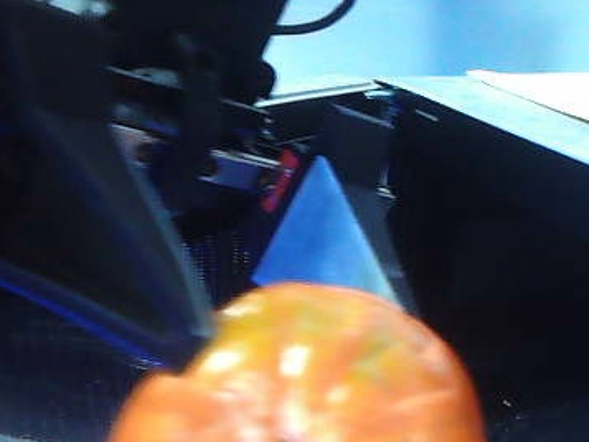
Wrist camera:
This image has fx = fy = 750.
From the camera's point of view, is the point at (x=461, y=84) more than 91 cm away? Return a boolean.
False
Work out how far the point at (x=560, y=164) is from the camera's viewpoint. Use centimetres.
Around 27 cm.
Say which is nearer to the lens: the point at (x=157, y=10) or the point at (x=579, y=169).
The point at (x=157, y=10).
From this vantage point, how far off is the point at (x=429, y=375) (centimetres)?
Around 13 cm.
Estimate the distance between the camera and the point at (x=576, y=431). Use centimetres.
Around 47 cm.
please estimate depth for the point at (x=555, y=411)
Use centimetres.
Around 49 cm.
